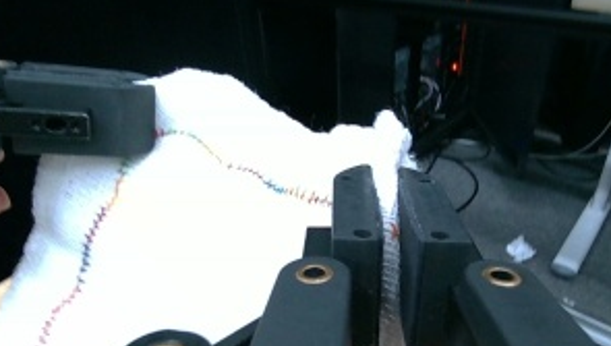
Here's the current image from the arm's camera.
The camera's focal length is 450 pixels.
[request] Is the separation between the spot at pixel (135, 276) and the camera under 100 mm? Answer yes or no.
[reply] no
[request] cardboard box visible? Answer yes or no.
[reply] no
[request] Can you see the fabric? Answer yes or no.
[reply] yes
